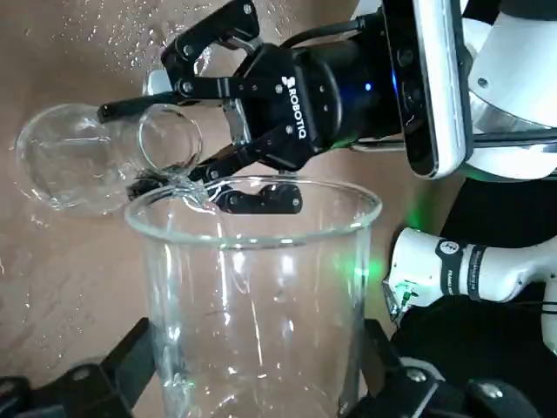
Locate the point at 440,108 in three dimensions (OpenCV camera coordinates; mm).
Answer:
(87, -57, 182)

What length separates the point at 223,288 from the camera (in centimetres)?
12.6

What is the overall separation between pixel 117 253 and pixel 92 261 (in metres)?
0.021

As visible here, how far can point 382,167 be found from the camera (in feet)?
2.289

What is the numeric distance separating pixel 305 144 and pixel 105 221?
0.188 meters

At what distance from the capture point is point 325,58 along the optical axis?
213 mm

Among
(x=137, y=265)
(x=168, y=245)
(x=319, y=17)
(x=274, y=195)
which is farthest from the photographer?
(x=319, y=17)

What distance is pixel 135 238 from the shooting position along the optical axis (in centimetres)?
31.1

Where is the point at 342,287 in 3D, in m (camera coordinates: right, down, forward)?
(0.025, 0.030, 0.137)

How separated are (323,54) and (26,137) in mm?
216

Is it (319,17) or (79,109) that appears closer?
(79,109)

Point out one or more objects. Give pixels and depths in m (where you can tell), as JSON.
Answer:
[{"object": "flask", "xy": [79, 166], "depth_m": 0.268}, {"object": "beaker", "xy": [253, 288]}]

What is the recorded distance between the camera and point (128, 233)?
1.004 feet

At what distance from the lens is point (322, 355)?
0.145m

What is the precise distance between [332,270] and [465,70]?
141 mm

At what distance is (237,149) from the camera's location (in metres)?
0.199

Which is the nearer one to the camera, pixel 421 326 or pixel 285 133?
pixel 285 133

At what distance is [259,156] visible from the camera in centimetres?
20.3
